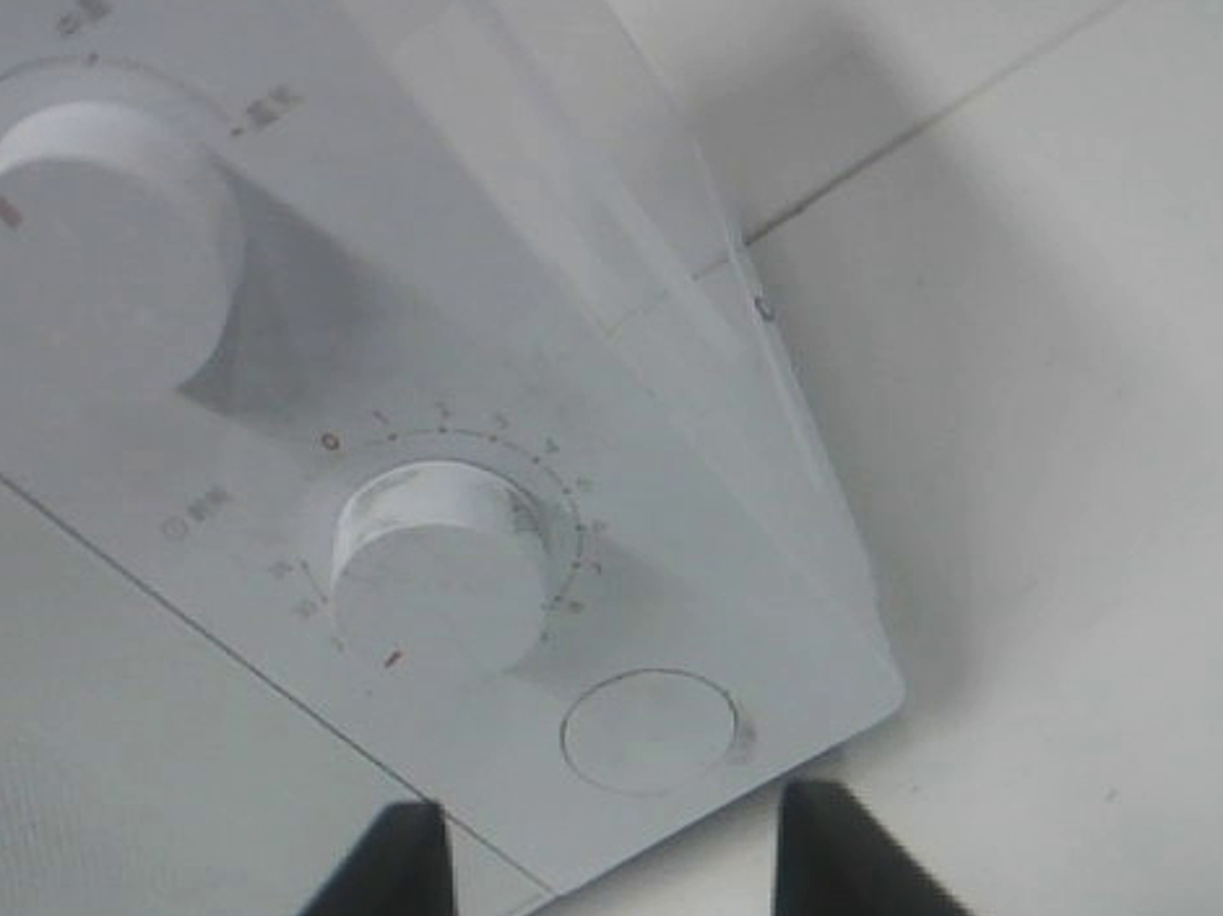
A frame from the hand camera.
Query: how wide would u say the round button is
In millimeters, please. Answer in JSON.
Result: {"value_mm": 36}
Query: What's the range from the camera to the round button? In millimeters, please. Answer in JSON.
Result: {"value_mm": 260}
